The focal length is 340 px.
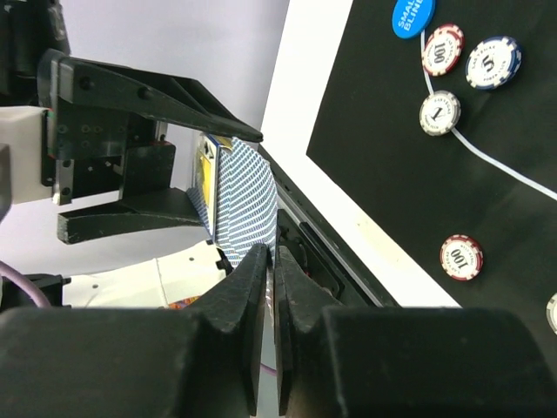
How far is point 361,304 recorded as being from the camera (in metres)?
0.450

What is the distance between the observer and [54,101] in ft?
0.646

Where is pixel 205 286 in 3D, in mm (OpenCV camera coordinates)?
(-94, 105, 455)

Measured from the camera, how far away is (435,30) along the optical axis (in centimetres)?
32.7

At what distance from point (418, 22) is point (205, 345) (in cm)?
39.3

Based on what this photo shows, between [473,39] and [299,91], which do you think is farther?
[299,91]

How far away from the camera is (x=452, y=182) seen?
326 millimetres

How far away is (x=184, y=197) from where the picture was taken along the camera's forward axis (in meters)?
0.281

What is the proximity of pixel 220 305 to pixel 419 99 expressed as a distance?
1.129 ft

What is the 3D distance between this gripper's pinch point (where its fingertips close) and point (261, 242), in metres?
0.010

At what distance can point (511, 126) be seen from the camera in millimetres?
277

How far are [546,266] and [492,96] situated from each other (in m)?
0.145

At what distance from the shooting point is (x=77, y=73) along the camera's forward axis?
18.6cm

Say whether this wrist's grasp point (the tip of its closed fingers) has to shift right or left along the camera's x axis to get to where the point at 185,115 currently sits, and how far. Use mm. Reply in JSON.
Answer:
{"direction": "left", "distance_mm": 56}

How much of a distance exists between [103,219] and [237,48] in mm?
489

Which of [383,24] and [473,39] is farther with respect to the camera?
[383,24]

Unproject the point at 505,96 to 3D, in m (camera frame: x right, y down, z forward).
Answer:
(0.188, -0.092, 0.279)

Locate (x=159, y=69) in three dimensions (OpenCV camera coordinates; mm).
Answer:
(-201, -238, 587)

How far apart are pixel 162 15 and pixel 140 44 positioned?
59 mm

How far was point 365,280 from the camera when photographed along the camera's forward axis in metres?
0.455

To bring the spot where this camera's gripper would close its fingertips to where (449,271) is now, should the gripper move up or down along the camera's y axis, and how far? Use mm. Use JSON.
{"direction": "down", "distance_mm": 42}

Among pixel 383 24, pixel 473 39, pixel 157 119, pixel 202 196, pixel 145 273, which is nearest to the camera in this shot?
pixel 157 119

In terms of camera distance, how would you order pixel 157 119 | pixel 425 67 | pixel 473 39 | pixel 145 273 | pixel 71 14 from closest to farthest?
pixel 157 119, pixel 473 39, pixel 425 67, pixel 145 273, pixel 71 14

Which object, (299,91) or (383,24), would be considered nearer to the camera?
(383,24)

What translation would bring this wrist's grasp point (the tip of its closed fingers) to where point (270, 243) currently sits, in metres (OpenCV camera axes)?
(0.000, -0.003, 0.000)

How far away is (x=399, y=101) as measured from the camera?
0.375 metres

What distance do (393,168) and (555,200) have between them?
161 mm
